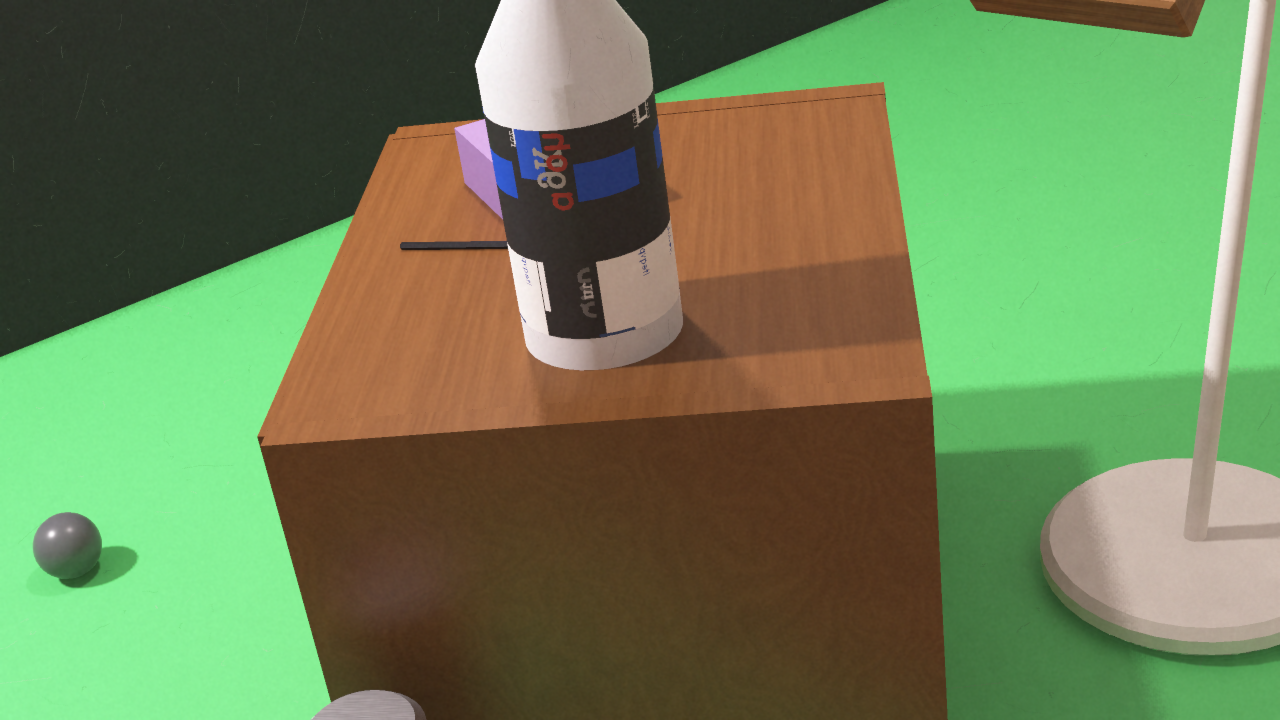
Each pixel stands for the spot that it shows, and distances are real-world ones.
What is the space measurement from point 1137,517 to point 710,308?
0.330 meters

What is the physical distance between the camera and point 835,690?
0.762 metres

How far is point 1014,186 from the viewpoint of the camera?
1367 mm

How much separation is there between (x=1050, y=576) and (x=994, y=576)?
0.117ft

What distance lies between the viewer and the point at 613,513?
0.721m

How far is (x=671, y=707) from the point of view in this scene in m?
0.772

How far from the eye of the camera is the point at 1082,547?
0.950m

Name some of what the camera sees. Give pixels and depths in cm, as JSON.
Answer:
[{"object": "ball", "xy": [67, 545], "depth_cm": 104.9}]

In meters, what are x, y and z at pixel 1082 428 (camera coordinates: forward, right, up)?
(1.077, 0.267, -0.041)

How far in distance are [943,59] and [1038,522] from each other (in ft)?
2.298

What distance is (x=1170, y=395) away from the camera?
109.6 centimetres

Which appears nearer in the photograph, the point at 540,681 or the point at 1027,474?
the point at 540,681

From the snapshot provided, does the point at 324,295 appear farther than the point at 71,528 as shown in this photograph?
No

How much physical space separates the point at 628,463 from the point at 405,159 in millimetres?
305

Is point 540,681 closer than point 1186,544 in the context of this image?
Yes

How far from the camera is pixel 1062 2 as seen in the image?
0.675 meters

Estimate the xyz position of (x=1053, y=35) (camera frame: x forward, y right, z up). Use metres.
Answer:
(1.618, 0.375, 0.294)

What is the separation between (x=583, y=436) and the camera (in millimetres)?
702
